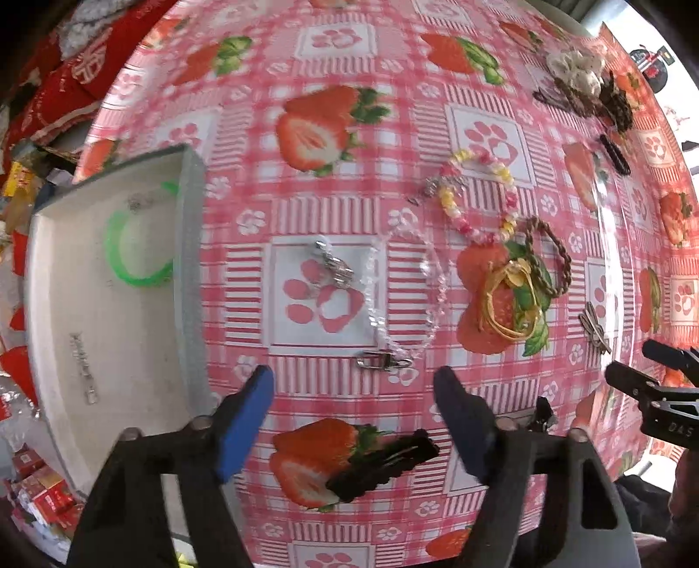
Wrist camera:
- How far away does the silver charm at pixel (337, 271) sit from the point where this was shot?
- 16.3 cm.
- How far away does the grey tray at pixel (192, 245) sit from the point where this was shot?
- 14.7 cm.
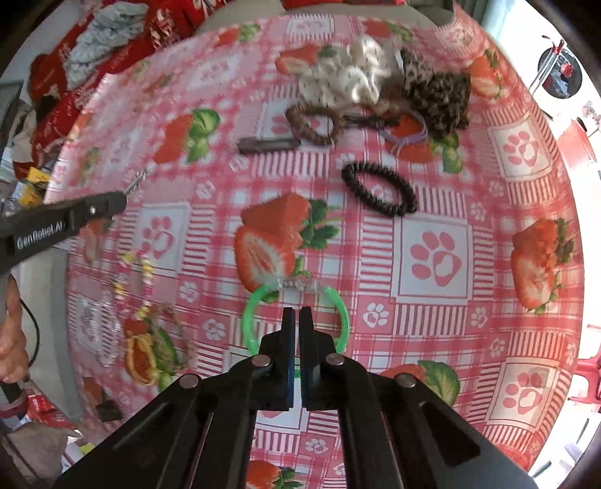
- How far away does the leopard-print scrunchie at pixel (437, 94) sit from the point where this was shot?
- 14.3 cm.
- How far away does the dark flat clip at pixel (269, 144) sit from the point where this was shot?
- 19.5 cm.
